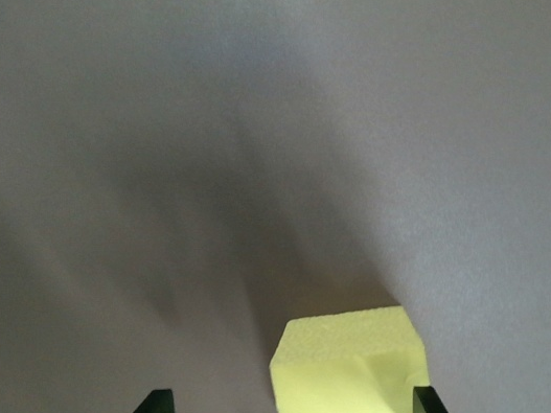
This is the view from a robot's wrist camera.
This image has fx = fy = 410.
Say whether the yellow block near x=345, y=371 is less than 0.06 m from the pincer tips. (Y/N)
Y

